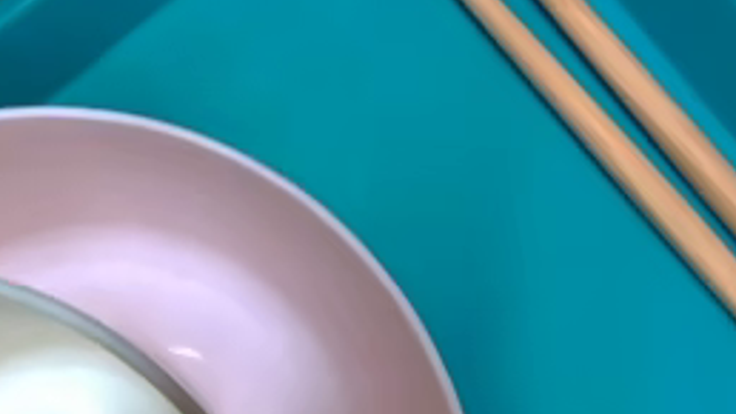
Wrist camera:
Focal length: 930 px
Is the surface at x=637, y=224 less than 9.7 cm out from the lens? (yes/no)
no

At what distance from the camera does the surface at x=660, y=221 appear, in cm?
17.7

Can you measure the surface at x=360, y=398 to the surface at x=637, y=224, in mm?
71

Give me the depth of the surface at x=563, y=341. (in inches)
6.9

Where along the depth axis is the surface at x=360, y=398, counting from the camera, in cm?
13.7

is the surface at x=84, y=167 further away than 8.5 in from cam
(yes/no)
no

